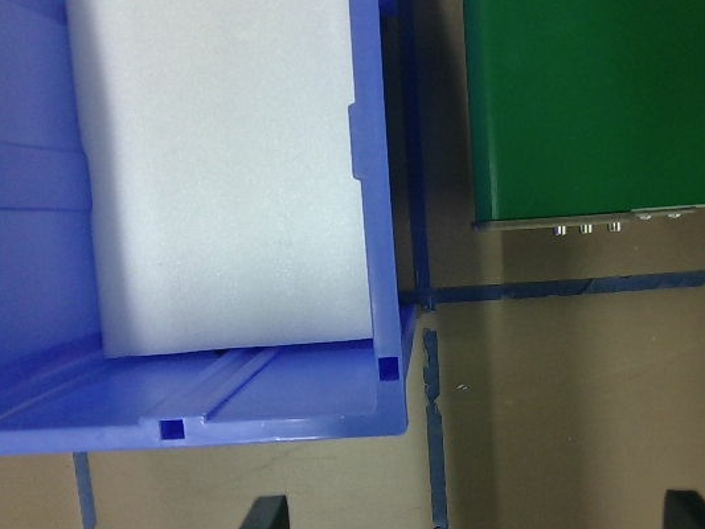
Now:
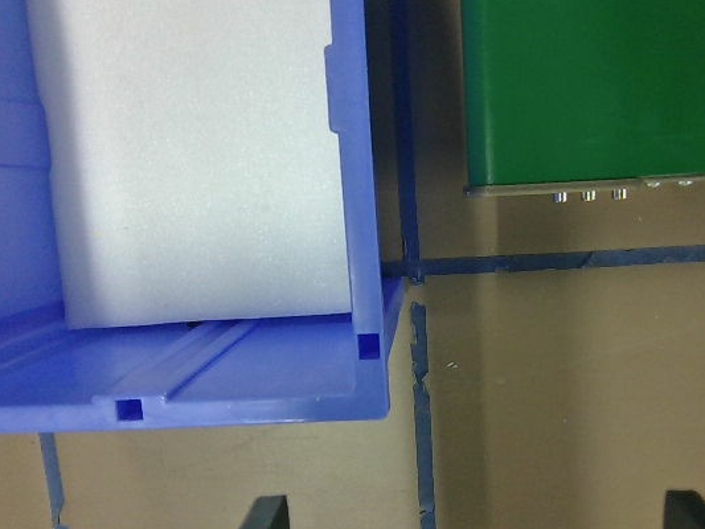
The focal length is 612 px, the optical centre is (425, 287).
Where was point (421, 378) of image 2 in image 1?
[433, 400]
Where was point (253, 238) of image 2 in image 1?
[277, 271]
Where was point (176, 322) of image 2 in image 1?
[206, 350]
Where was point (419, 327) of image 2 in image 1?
[431, 351]
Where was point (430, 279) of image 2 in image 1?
[440, 307]
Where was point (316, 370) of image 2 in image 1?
[340, 392]
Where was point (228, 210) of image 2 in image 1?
[254, 246]
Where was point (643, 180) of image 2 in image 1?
[635, 214]
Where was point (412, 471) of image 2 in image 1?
[425, 489]
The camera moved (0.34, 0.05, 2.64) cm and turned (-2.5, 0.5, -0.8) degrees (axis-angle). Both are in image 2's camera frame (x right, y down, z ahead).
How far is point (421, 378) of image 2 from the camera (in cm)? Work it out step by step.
Match in image 1: (433, 400)
Lens distortion: small
Without the rotation = (433, 400) rotated by (2.5, -0.5, 0.8) degrees = (426, 373)
Parallax in x = 426 − 421 = 5 px, too small to triangulate
Estimated depth ≈ 37.9 cm
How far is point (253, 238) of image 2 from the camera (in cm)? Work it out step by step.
Match in image 1: (277, 271)
Lens distortion: small
Without the rotation = (277, 271) rotated by (2.5, -0.5, 0.8) degrees = (271, 242)
Parallax in x = 271 − 253 = 18 px
Pixels from centre = 271 − 425 = -154 px
Depth = (focal length × move right − pixels from centre × move ahead) ÷ parallax = (612 × 0.34 − (-154) × 2.64) ÷ 18 = (208.08 − (-406.56)) ÷ 18 = 614.64 ÷ 18 = 34.1 cm
